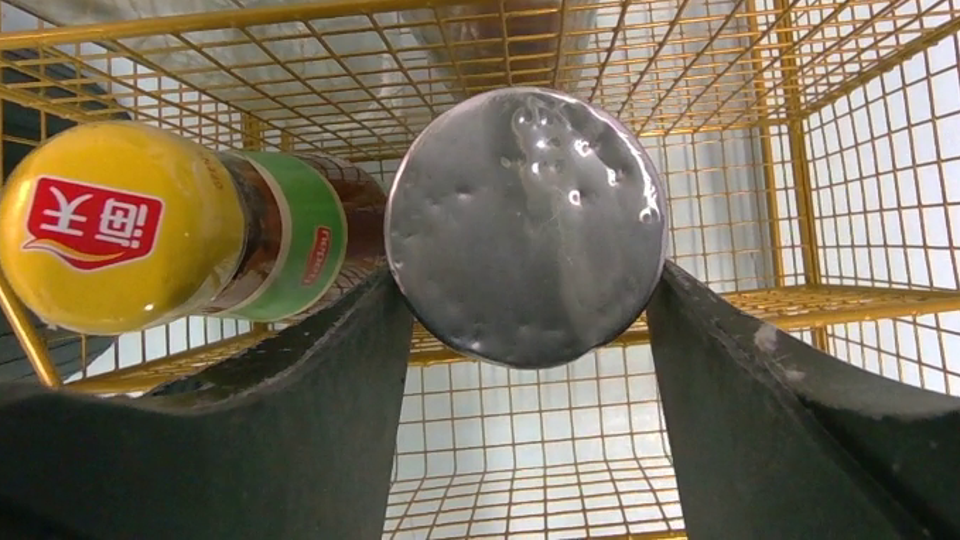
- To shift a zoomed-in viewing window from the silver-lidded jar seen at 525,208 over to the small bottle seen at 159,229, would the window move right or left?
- left
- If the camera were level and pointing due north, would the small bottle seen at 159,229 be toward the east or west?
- west
